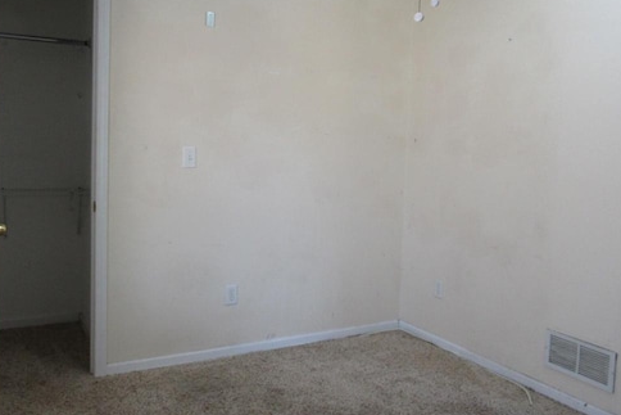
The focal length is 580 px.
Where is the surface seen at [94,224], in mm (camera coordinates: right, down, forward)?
(-1112, 84, 3027)

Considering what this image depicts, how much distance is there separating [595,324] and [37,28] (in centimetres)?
374

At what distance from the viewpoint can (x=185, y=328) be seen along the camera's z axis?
10.8 feet

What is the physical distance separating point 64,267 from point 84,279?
0.16 metres

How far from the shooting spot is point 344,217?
145 inches

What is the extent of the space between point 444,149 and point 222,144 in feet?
4.35

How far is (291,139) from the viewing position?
3.44m

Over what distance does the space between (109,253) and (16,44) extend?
1693 millimetres

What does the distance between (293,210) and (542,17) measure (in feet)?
5.70

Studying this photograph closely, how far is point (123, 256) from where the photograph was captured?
3.08 metres

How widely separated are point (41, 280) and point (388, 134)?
2515mm

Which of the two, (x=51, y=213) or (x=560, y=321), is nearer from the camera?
(x=560, y=321)

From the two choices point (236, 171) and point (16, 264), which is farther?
point (16, 264)

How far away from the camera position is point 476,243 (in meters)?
3.28

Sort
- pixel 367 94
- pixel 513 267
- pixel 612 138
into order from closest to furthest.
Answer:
pixel 612 138 → pixel 513 267 → pixel 367 94

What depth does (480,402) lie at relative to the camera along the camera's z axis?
284cm

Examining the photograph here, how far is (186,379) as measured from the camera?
3.08 meters

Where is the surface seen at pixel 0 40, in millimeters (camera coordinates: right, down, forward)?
(-1960, -1058, 3693)

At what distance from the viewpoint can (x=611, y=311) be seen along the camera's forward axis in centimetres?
260

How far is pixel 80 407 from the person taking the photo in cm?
274

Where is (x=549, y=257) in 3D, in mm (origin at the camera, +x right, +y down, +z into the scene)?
(1201, 251, 2866)

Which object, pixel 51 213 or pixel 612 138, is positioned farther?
pixel 51 213

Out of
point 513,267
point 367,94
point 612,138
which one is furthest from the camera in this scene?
point 367,94
